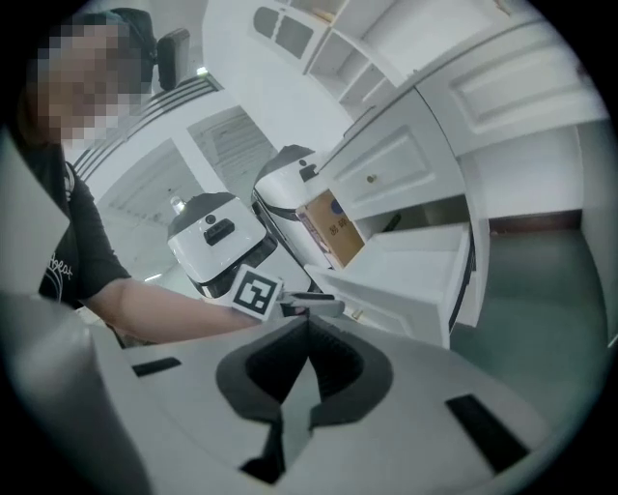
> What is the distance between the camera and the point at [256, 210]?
1.23 m.
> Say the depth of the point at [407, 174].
0.28 m.
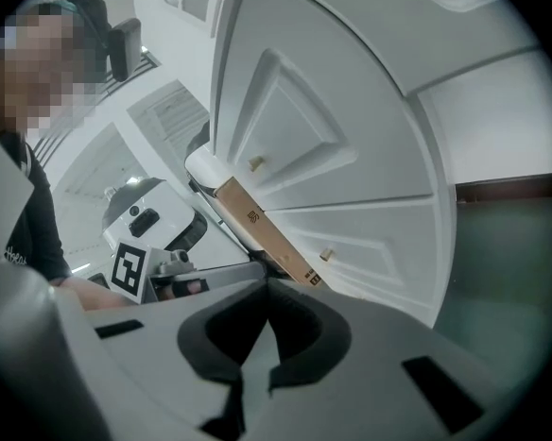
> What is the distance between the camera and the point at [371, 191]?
0.12 m.
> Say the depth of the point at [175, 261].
0.16 m.
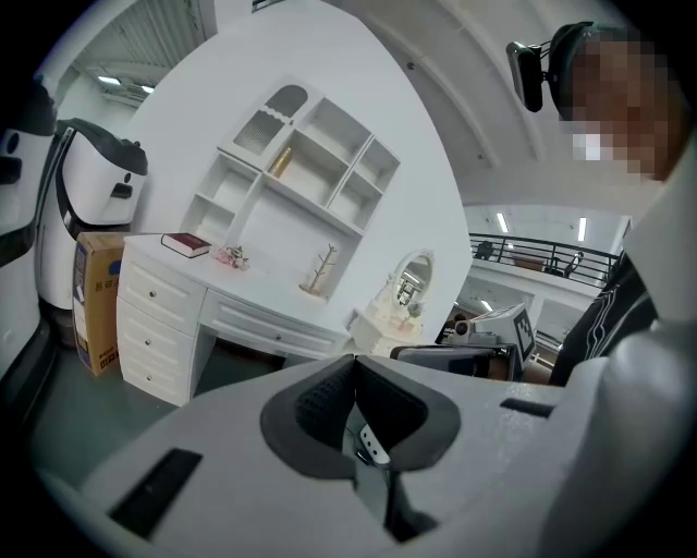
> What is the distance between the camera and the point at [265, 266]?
1.04 m.
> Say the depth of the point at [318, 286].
1.14 m.
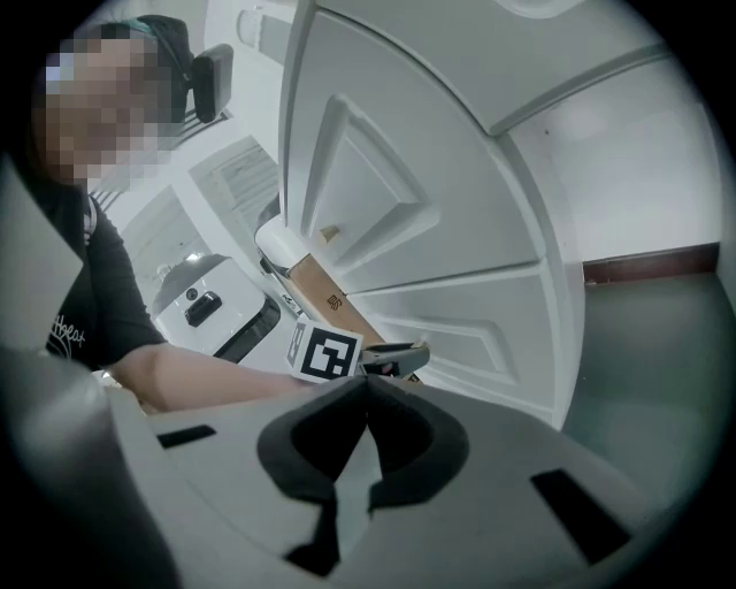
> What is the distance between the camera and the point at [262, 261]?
1.05 m.
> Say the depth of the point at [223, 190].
1.75 m.
